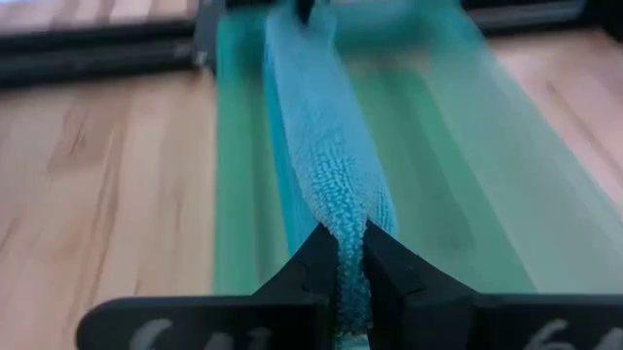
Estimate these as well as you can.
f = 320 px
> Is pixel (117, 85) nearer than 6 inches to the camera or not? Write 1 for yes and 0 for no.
0
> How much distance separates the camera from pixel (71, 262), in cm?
Relative to the camera, pixel (71, 262) sits at a depth of 21.4 centimetres.
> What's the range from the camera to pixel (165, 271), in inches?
Pixel (165, 271) has a depth from the camera of 8.1 inches.
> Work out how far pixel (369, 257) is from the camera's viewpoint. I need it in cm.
Pixel (369, 257) appears at a camera distance of 7.9 centimetres.
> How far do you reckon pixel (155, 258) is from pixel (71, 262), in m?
Pixel (155, 258) and pixel (71, 262) are 0.059 metres apart.
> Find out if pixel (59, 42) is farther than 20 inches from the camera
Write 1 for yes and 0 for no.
0
